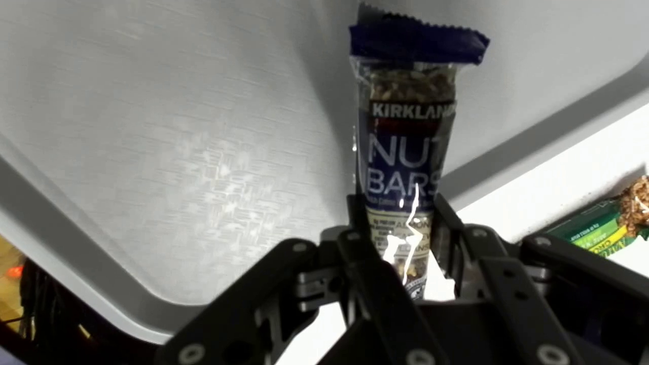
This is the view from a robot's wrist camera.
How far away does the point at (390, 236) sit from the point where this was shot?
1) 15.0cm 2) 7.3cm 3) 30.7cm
1
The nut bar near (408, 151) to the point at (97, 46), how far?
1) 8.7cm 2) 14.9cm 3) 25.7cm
2
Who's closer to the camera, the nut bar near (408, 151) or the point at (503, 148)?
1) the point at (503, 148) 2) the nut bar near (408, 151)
2
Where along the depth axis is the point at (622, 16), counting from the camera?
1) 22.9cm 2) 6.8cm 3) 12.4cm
1
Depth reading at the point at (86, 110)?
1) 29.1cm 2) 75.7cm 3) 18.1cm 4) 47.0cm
3
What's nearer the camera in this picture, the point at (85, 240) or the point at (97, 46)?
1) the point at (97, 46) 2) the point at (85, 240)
1
